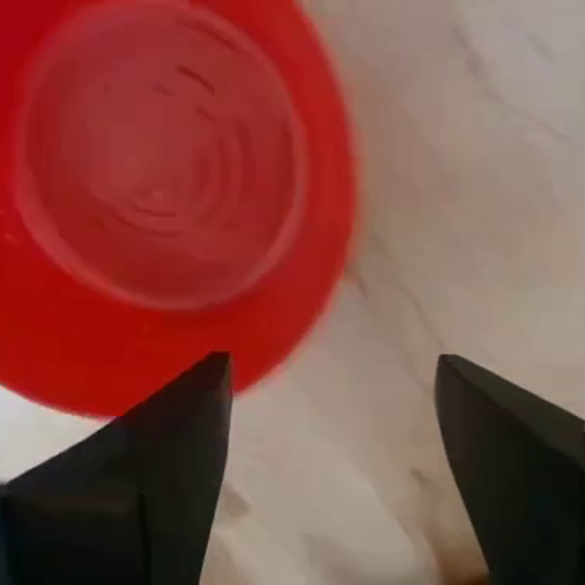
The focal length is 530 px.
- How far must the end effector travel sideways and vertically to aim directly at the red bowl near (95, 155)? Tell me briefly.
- Move 2.7 inches to the left and 1.5 inches up.
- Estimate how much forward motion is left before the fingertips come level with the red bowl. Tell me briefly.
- Roughly 2.5 inches.
